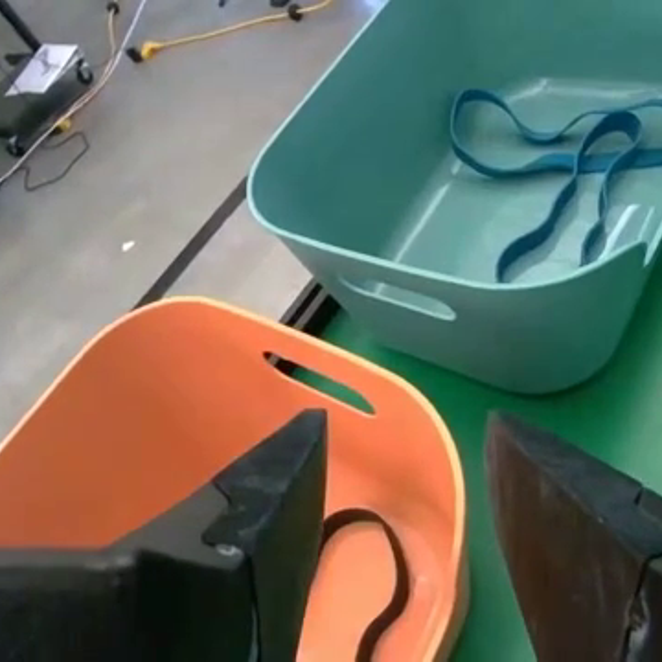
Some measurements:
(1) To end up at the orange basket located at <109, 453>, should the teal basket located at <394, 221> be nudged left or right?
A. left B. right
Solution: A.
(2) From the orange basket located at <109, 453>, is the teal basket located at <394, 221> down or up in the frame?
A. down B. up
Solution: B.
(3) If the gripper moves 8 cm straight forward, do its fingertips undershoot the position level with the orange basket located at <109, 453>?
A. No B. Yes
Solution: B.
